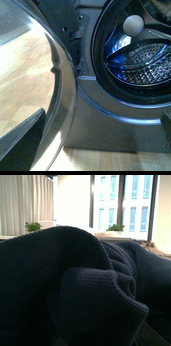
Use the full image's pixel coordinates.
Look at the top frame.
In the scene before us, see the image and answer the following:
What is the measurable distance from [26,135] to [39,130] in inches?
0.56

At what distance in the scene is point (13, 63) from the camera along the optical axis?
0.21 m

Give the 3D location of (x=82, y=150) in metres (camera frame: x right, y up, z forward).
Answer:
(-0.012, -0.297, 0.640)

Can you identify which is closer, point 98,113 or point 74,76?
point 74,76

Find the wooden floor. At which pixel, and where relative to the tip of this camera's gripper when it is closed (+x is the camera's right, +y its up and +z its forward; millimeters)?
[117,160], offset (126, -306, 506)

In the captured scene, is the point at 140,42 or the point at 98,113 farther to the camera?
the point at 140,42

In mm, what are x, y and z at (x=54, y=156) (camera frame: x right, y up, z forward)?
(-54, -123, 245)

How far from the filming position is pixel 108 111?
1.639 ft

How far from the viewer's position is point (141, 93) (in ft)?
1.69

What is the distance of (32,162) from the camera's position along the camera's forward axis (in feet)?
0.28

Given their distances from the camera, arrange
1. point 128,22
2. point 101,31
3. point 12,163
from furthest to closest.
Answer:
point 128,22
point 101,31
point 12,163

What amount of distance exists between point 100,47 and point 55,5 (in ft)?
0.56

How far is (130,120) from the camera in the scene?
509mm

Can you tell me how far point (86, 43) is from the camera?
36.6cm

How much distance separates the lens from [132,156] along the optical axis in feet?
2.04

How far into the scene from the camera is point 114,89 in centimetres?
46.2

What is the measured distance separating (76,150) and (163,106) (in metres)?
0.42

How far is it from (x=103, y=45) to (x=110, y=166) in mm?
499
